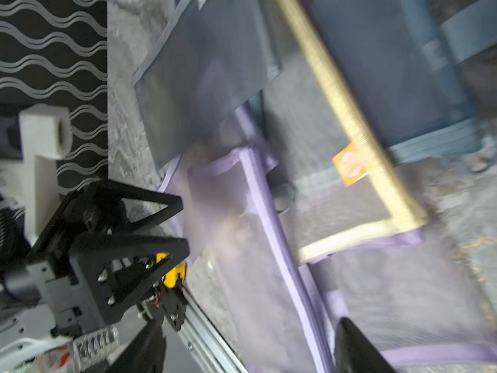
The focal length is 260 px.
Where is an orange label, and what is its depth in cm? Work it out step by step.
Pixel: (347, 161)
Edges: (342, 151), (358, 180)
Size in pixels = √((358 - 342)² + (180 - 151)²) = 33 px
Physical size ≈ 2.2 cm
Distance from the camera = focal length · physical size / size in pixels = 260 · 2.2 / 33 = 17.3 cm
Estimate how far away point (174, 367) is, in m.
0.484
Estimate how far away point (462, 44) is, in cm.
13.7
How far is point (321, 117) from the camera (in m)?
0.206
